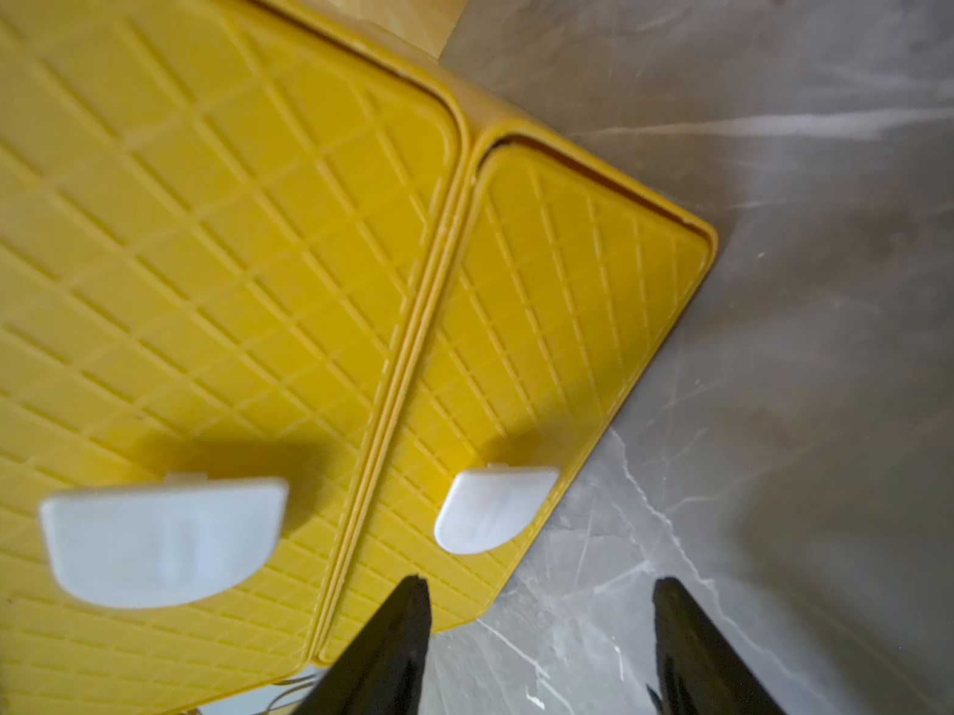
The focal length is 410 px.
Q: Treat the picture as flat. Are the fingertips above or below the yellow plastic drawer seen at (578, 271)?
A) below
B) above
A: A) below
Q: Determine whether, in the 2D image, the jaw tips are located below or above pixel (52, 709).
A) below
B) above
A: B) above
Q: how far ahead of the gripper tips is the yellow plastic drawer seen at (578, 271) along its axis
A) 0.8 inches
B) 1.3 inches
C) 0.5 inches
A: B) 1.3 inches
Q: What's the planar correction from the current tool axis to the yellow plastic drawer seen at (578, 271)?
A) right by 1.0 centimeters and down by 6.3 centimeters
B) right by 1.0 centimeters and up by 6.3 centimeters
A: B) right by 1.0 centimeters and up by 6.3 centimeters
